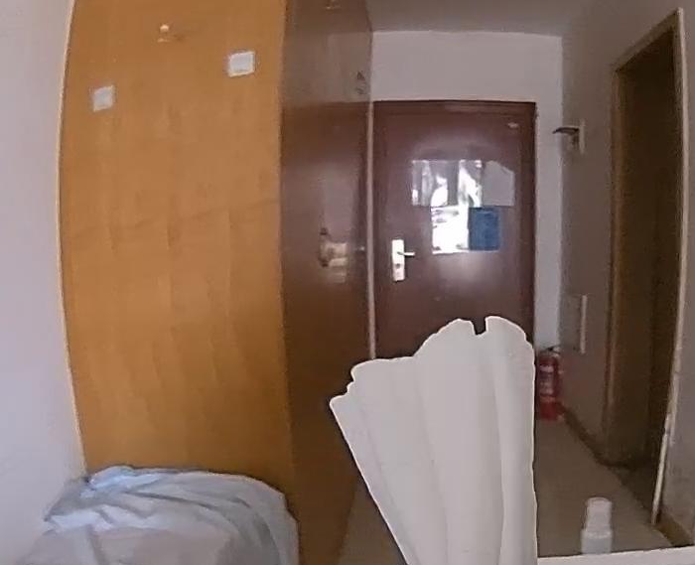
distant one of the spot at pixel [452, 140], the spot at pixel [678, 31]:
The spot at pixel [452, 140].
the spot at pixel [613, 224] range from camera:
2.71 metres.
the spot at pixel [111, 284] distance to camera:
1.43 metres.
est. distance the spot at pixel [480, 298] to the spot at pixel [678, 31]:
2.22 metres.
Euclidean the spot at pixel [111, 284]–the spot at pixel [613, 224]:
2.22 metres.
depth at the spot at pixel [274, 273]:
1.39 metres.
true distance the spot at pixel [425, 161] to the spot at pixel [452, 140]:
0.22 metres.
the spot at pixel [480, 298] camera depth:
3.81 metres.
